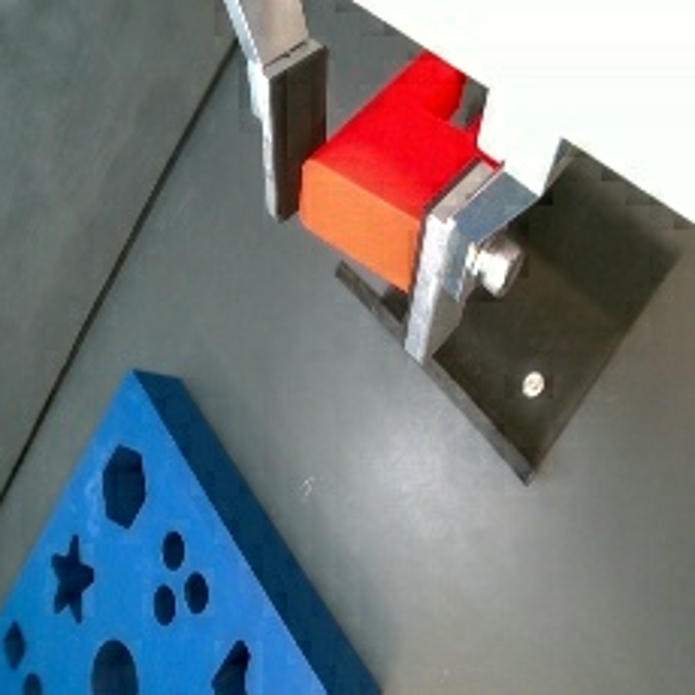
Query: Camera-to-point at (x=569, y=297) range? Answer in a sentence.
Result: The depth is 26.8 cm.
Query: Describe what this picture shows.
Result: A gripper with metal fingers is around a red and orange block above a dark grey surface, with a blue board full of shaped holes and a black angled holder nearby.
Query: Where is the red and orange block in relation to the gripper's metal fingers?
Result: Between the fingers
Query: how far away is the spot at (x=421, y=672) from the spot at (x=61, y=149)
Tell me briefly.
Result: Around 38.9 cm, point to point.
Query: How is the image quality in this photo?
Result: The photo is fairly bright but low in resolution, with a blown-out white area at the upper right.
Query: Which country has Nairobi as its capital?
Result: Kenya
